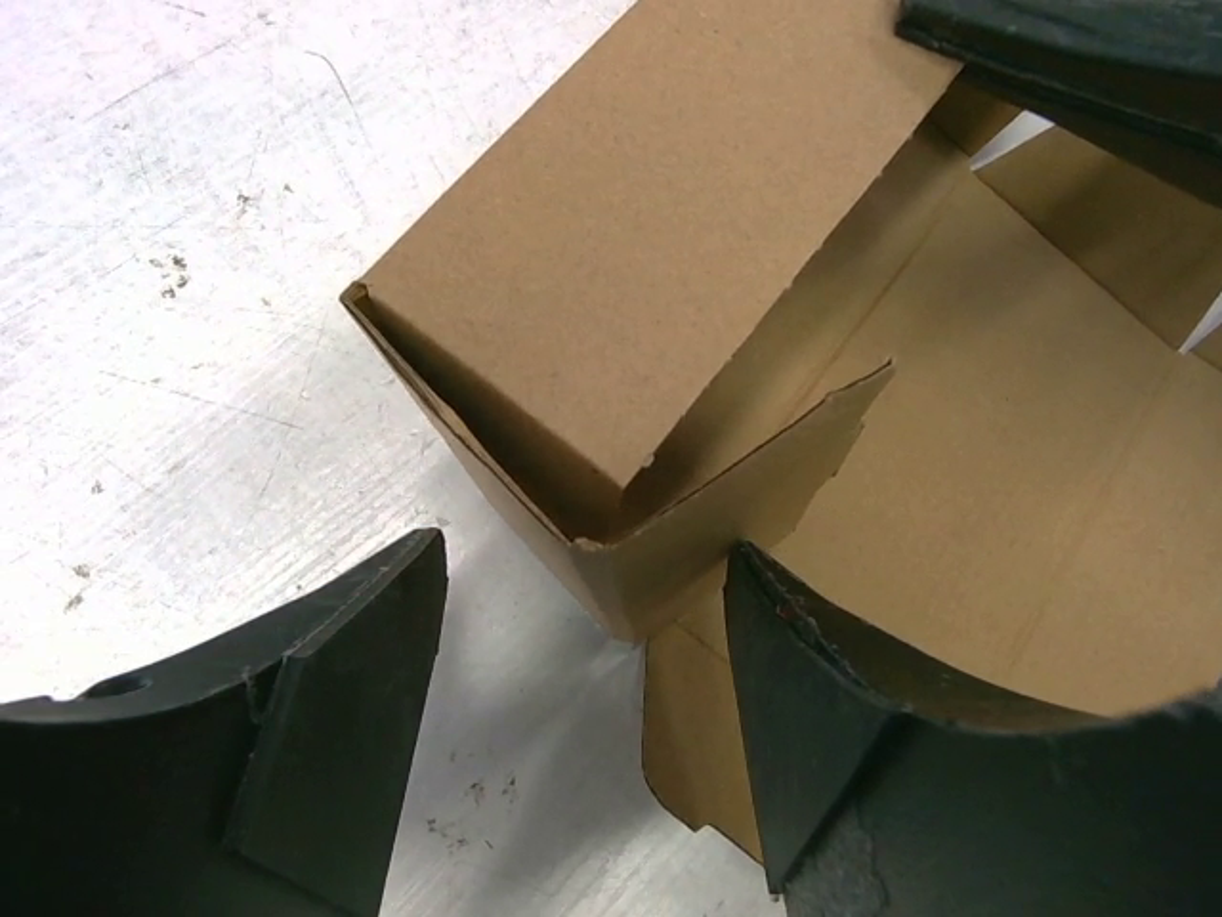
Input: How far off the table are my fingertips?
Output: 0.041 meters.
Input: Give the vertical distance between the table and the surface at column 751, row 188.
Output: 0.096 meters.
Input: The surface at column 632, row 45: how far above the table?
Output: 0.093 meters.
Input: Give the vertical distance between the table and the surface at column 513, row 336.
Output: 0.090 meters.
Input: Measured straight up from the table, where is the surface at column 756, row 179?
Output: 0.096 meters.
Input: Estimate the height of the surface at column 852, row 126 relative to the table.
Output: 0.097 meters.
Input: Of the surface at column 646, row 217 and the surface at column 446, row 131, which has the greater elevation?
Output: The surface at column 646, row 217.
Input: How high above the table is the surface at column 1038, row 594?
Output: 0.000 meters.
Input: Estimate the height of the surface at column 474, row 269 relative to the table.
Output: 0.088 meters.
